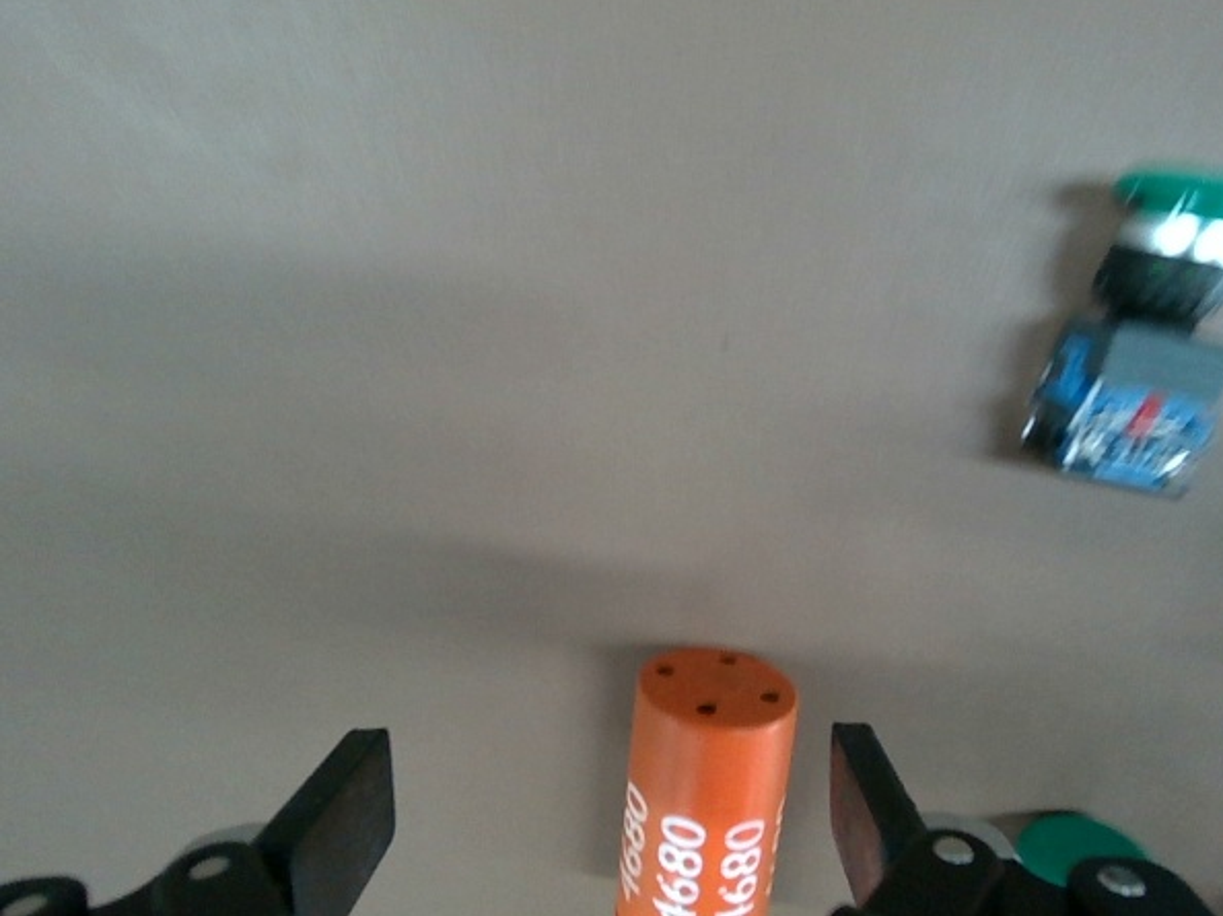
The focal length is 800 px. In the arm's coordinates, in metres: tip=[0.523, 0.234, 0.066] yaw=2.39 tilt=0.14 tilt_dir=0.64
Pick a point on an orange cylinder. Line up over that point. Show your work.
Orange cylinder: at (715, 711)
Going straight down, the gripper lands at: (636, 600)
Gap right in the picture ≈ 0.022 m
Gap up in the picture ≈ -0.018 m
Picture right, in the arm's axes = (cos(yaw), sin(yaw)) = (cos(2.39), sin(2.39)) = (-0.731, 0.683)
Picture up, in the arm's axes = (-sin(yaw), cos(yaw)) = (-0.683, -0.731)
Move = gap right × picture right + gap up × picture up = 0.022 × (-0.731, 0.683) + (-0.018) × (-0.683, -0.731) = (-0.004, 0.028) m
Goal = tip + move = (0.523, 0.234) + (-0.004, 0.028) = (0.519, 0.262) m
Length of the move = √((-0.004)² + 0.028²) = 0.028 m
Lined up before moving (within 0.02 m)? 0.028 ≥ 0.02, so no
